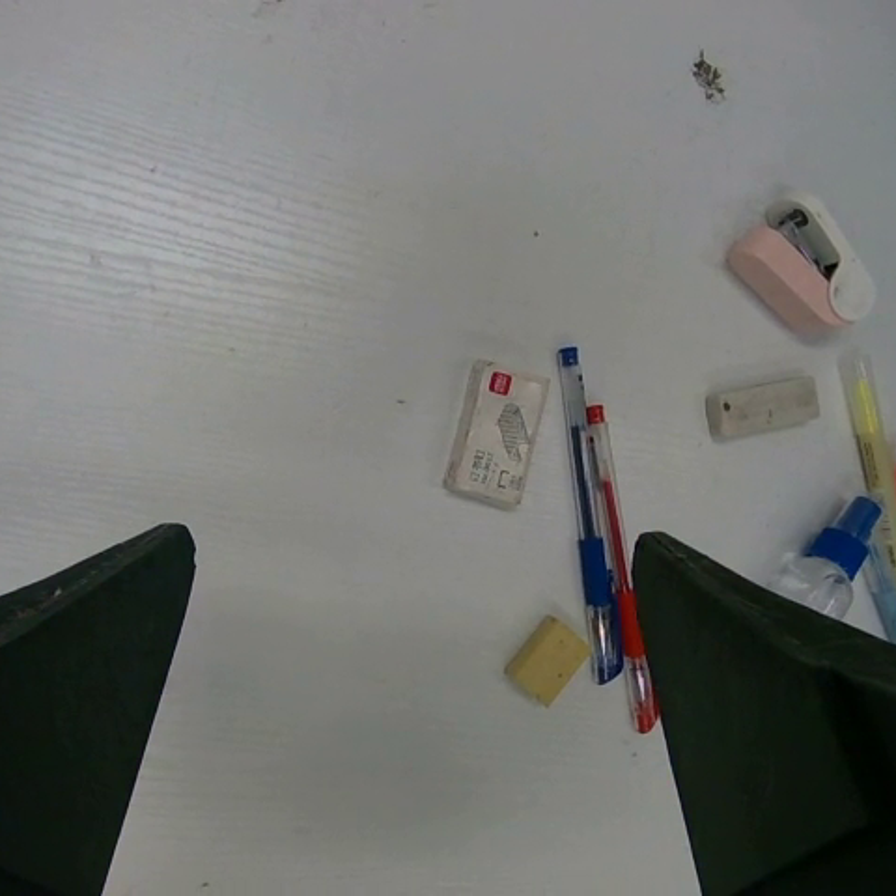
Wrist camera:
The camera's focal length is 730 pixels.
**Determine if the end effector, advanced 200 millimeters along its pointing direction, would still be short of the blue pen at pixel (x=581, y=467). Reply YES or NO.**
NO

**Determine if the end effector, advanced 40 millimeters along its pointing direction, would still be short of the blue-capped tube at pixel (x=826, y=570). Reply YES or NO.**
YES

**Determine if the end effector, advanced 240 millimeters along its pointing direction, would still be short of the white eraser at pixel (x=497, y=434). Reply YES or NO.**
NO

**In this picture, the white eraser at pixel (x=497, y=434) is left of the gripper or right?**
Right, that's it.

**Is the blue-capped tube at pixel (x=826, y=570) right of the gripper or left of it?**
That's right.

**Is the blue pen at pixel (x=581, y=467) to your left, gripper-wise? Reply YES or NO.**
NO

